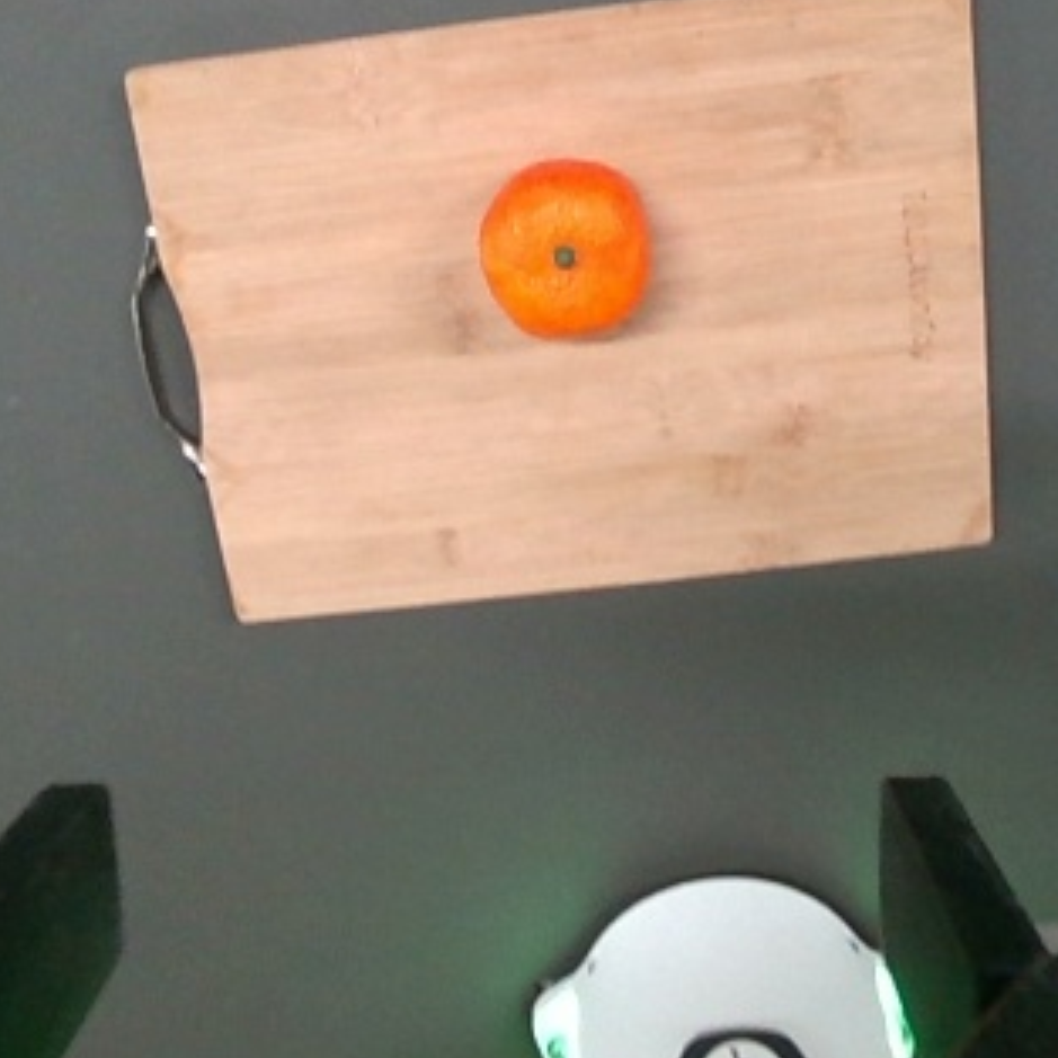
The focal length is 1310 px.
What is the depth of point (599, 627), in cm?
58.5
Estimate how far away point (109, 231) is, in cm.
54.1
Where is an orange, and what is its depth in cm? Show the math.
Position in the image: (562, 238)
Endpoints: (564, 160), (564, 336)
Span in pixels = 336 - 160 = 176 px
Real span ≈ 6.5 cm
Distance = focal length * real span / span in pixels = 1310 * 6.5 / 176 = 48.4 cm
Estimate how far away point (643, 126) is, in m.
0.516
